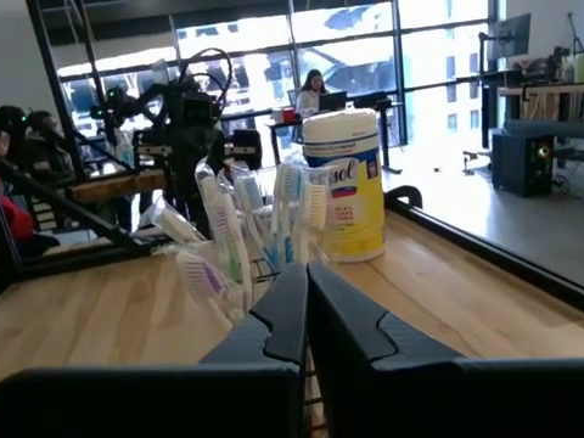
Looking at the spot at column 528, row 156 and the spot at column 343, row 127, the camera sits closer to the spot at column 343, row 127.
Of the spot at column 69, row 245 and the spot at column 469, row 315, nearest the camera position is the spot at column 469, row 315.
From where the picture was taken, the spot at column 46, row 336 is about forty-nine centimetres away.
